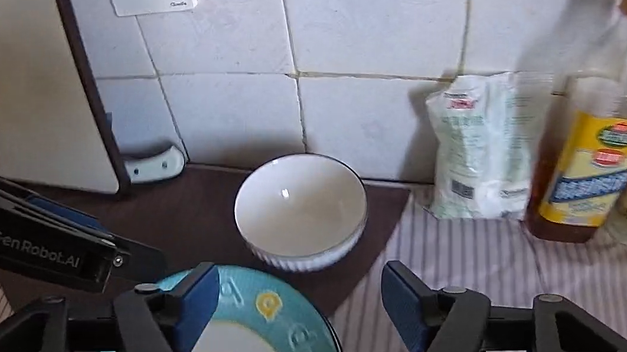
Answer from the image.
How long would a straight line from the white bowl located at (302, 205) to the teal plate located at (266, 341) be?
approx 5.3 inches
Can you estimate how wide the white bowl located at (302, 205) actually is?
4.5 inches
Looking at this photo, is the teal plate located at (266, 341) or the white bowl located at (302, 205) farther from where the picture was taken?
That's the white bowl.
